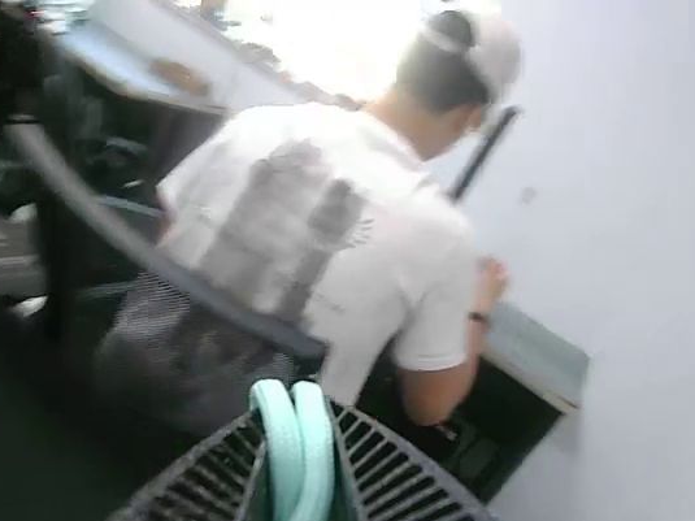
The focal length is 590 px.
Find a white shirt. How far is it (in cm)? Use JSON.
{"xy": [308, 211], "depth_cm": 72.5}
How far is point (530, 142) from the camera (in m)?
1.925
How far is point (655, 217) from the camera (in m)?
1.793
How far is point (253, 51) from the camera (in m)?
2.302
